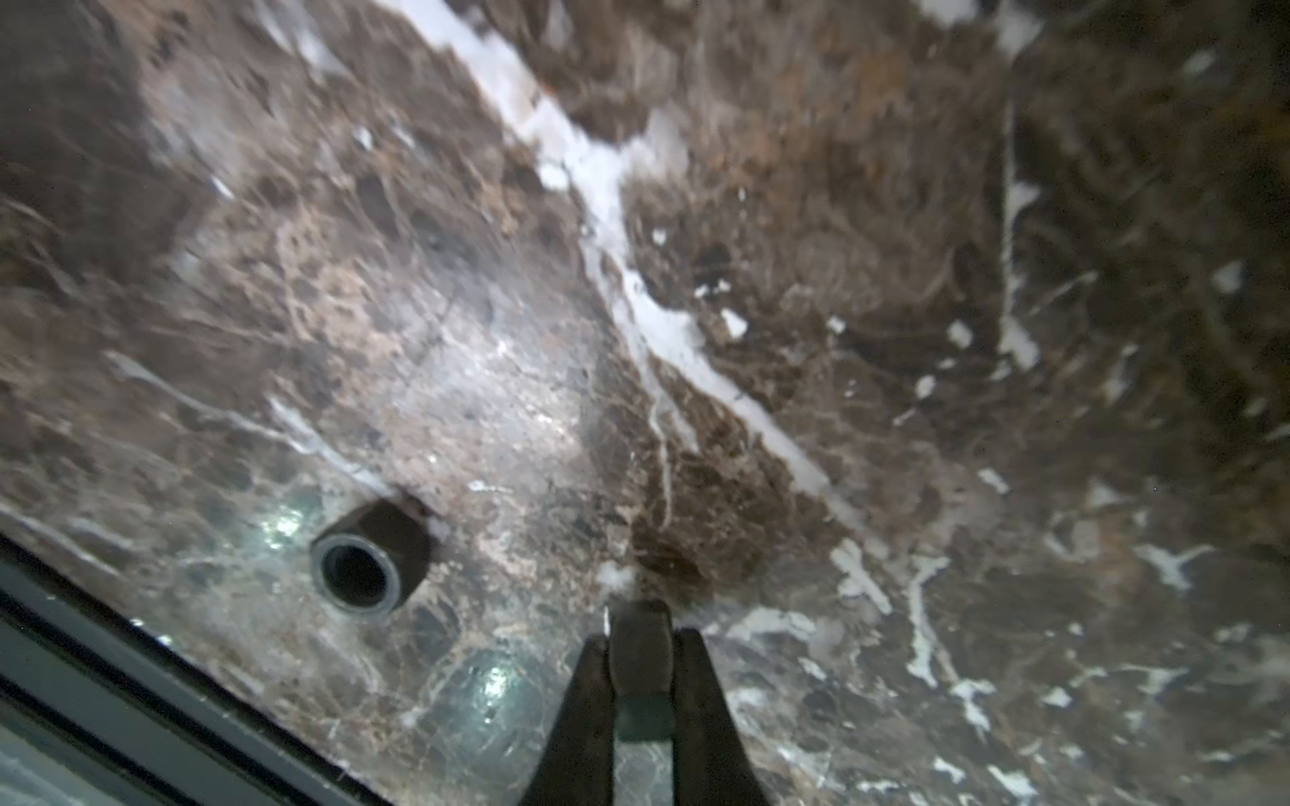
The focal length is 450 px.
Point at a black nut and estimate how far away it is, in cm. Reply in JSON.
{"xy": [369, 558], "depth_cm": 10.2}
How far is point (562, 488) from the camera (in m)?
0.100
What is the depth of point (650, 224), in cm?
8.4
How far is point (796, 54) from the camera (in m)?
0.075
